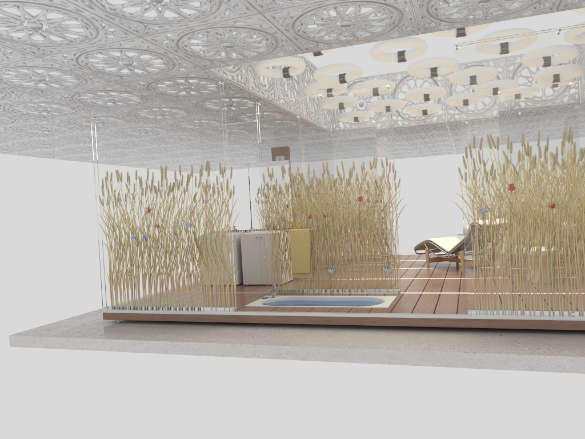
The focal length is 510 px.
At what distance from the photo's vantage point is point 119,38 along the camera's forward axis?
185 inches

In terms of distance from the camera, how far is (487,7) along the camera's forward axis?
4.83 metres

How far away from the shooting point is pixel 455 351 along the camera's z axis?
4.29m

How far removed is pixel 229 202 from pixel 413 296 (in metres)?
2.45

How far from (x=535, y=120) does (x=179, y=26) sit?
10.9ft

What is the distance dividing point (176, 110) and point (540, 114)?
3.82 metres

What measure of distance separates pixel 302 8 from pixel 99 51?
7.03 feet

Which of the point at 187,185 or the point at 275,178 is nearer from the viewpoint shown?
the point at 187,185

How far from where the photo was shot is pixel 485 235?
480 cm

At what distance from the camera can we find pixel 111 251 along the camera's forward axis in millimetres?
6229

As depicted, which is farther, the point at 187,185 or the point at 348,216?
the point at 348,216

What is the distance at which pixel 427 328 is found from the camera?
203 inches

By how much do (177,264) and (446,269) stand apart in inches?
181

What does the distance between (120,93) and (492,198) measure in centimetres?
485

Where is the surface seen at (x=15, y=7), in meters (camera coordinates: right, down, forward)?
(-2.14, -1.64, 3.91)

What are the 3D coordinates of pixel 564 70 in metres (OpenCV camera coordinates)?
(2.43, -1.34, 4.54)

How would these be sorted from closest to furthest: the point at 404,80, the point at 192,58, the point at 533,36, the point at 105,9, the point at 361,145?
the point at 105,9 → the point at 533,36 → the point at 192,58 → the point at 361,145 → the point at 404,80

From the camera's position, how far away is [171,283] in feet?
19.6

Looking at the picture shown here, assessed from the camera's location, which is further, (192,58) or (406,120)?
(406,120)

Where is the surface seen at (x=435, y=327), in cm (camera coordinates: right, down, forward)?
(146, 110, 518)

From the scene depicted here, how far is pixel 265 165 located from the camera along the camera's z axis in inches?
270

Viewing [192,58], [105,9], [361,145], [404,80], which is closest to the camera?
[105,9]

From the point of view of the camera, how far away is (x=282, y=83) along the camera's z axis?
8.36 m
